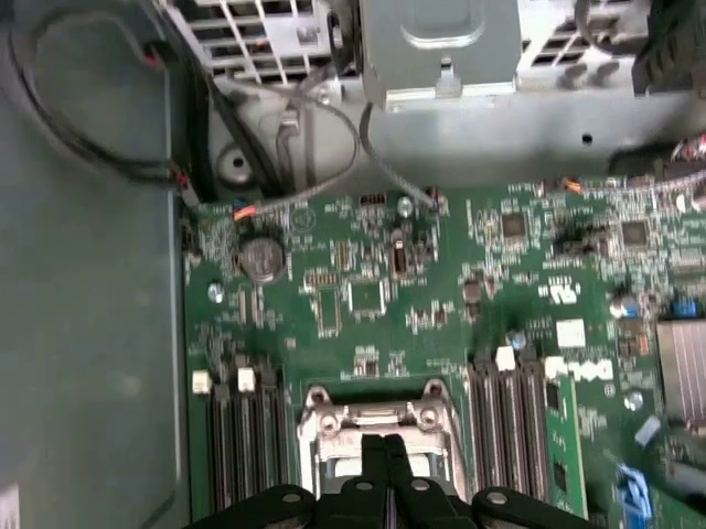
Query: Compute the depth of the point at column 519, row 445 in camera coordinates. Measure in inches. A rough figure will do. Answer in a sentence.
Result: Relative to the camera, the point at column 519, row 445 sits at a depth of 8 inches.
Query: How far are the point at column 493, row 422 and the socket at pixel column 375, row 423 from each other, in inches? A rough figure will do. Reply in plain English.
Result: Straight-line distance, the point at column 493, row 422 to the socket at pixel column 375, row 423: 2 inches.
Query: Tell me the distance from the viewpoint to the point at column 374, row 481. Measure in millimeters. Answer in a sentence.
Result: The z-distance from the camera to the point at column 374, row 481 is 109 millimeters.
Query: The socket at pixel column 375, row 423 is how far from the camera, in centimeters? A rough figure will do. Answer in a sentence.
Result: From the viewpoint of this photo, the socket at pixel column 375, row 423 is 20 centimeters away.
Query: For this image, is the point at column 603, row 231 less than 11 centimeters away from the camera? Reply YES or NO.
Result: NO
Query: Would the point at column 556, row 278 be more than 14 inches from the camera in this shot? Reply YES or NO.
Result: NO
